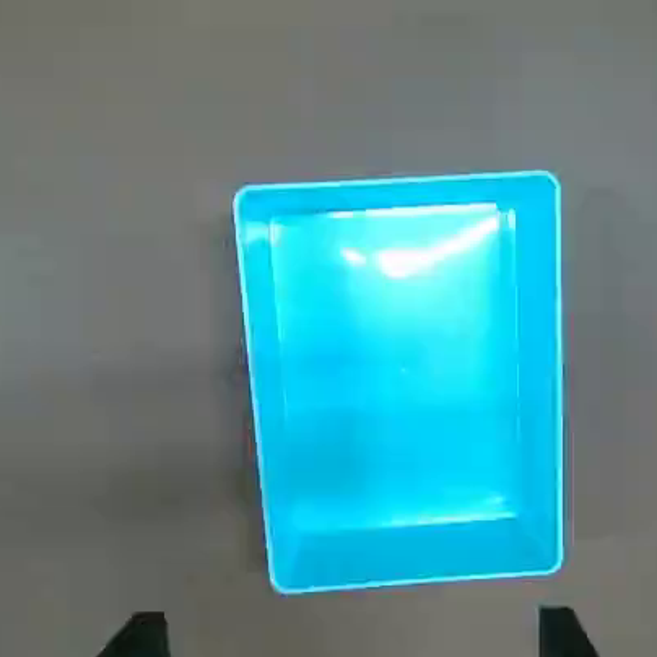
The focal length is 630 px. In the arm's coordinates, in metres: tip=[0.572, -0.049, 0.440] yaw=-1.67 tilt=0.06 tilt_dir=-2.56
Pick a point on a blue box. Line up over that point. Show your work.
Blue box: at (400, 382)
Where the gripper would land: (369, 378)
Gap right in the image ≈ 0.029 m
Gap up in the image ≈ -0.005 m
Image right, in the arm's axes = (cos(yaw), sin(yaw)) = (cos(-1.67), sin(-1.67)) = (-0.099, -0.995)
Image up, in the arm's axes = (-sin(yaw), cos(yaw)) = (0.995, -0.099)
Move = gap right × image right + gap up × image up = 0.029 × (-0.099, -0.995) + (-0.005) × (0.995, -0.099) = (-0.008, -0.028) m
New position = tip + move = (0.572, -0.049) + (-0.008, -0.028) = (0.564, -0.077) m
Length of the move = √((-0.008)² + (-0.028)²) = 0.029 m
Lined up before the move (within 0.02 m)? 0.029 ≥ 0.02, so no
